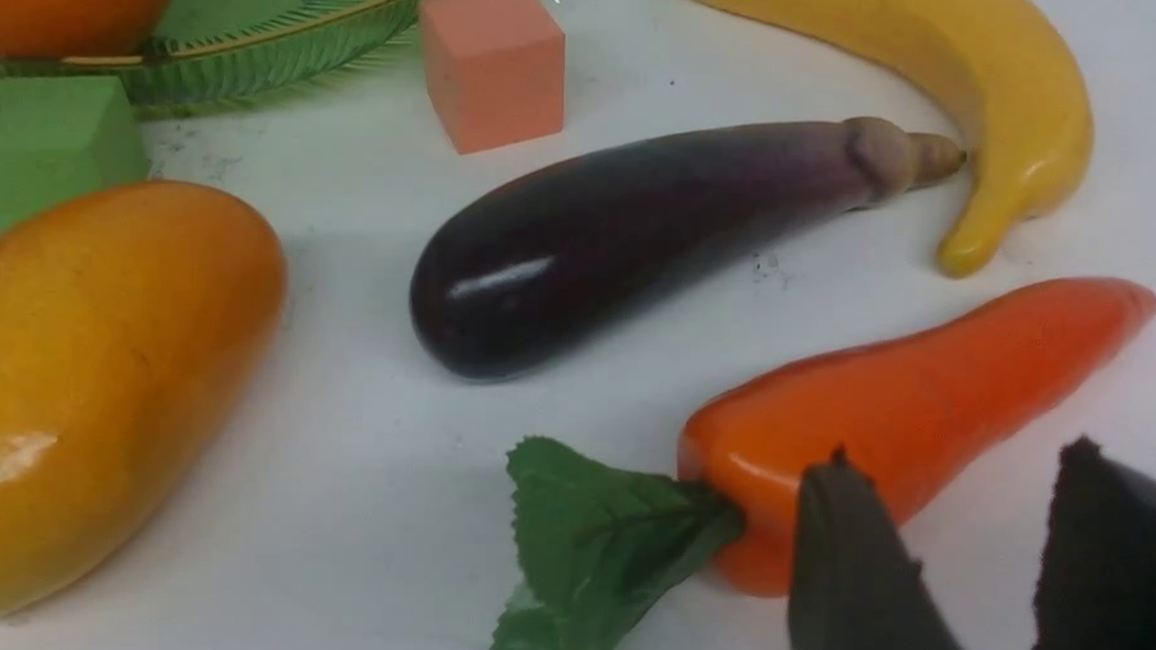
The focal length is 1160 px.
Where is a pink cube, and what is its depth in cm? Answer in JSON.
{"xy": [493, 38], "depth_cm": 33.4}
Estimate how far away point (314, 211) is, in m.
0.34
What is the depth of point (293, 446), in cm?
27.6
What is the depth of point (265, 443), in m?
0.28
